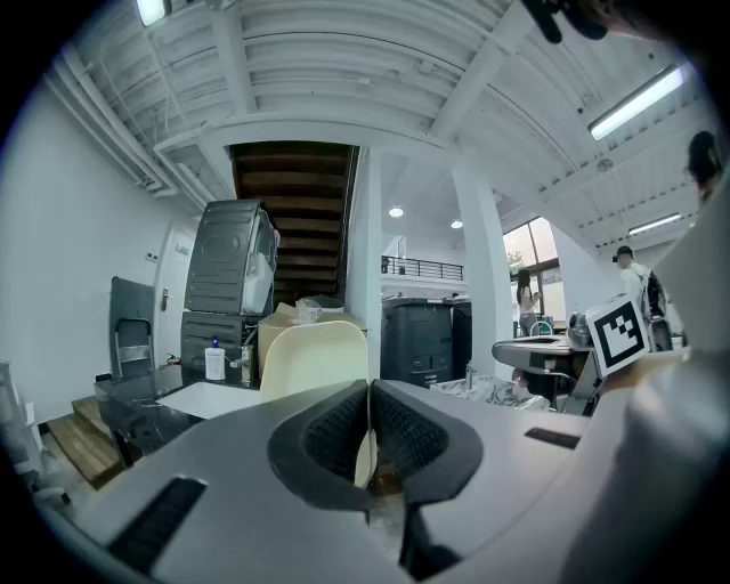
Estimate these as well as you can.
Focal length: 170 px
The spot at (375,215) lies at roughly 1.17m from the camera.
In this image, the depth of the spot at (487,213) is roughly 1.13m.
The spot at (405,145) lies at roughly 1.21m from the camera.
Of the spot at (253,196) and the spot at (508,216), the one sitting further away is the spot at (508,216).
